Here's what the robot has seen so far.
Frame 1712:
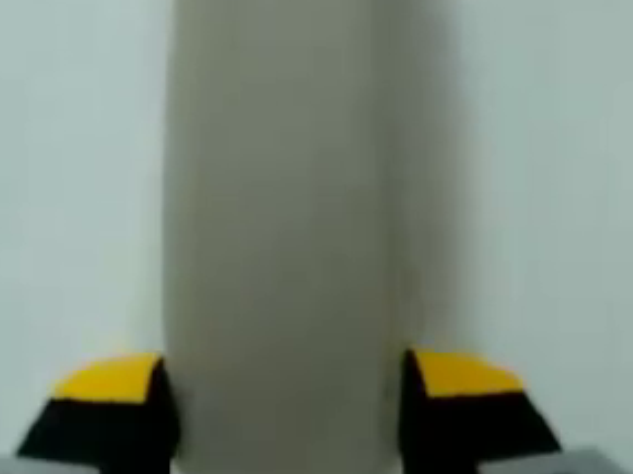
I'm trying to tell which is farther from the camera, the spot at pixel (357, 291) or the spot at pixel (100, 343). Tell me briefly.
Probably the spot at pixel (100, 343).
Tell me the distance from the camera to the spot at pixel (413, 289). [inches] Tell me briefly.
Maybe 5.3in.
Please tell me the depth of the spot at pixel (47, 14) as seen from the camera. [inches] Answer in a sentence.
It's roughly 5.2in from the lens.
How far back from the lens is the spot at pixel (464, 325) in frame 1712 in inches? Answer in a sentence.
I'd say 5.4in.
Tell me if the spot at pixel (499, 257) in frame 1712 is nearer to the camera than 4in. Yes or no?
no
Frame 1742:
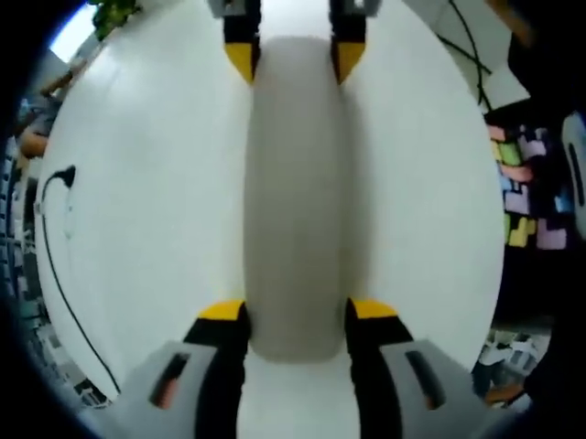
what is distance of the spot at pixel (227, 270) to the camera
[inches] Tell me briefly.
4.8in or so.
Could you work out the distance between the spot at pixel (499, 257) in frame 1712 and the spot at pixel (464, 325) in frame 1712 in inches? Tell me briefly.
Best guess: 0.9in.
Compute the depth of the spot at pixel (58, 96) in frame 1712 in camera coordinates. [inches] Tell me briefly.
Maybe 5.2in.
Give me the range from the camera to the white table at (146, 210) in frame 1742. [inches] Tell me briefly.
4.9in or so.
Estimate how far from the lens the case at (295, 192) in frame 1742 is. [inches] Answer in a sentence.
The camera is 3.6in from the case at (295, 192) in frame 1742.
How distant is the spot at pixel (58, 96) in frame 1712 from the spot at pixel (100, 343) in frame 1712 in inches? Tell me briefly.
About 3.3in.
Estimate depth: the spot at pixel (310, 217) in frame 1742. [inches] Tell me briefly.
Around 3.6in.
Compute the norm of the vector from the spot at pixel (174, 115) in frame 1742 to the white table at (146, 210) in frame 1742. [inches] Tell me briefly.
Around 3.5in.
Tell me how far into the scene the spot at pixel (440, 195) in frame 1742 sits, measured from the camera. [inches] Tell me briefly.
About 4.9in.
